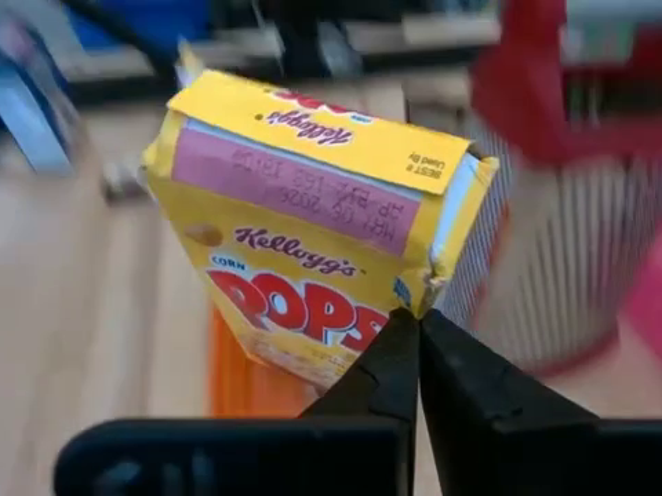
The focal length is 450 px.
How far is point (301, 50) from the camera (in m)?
0.591
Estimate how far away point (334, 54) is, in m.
0.611
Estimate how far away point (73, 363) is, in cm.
31.9
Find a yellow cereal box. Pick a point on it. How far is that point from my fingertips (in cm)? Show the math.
Where the fingertips would meet: pixel (413, 327), depth ≈ 10.9 cm
Yellow cereal box: pixel (320, 197), depth ≈ 10.2 cm
Ahead = object depth - fingertip depth = 10.2 - 10.9 = -0.7 cm
Right of the fingertips ≈ -2.2 cm
Down from the fingertips ≈ -3.1 cm
Distance = sqrt(ahead^2 + right^2 + down^2) = sqrt((-0.7)^2 + (-2.2)^2 + (-3.1)^2) = 3.9 cm
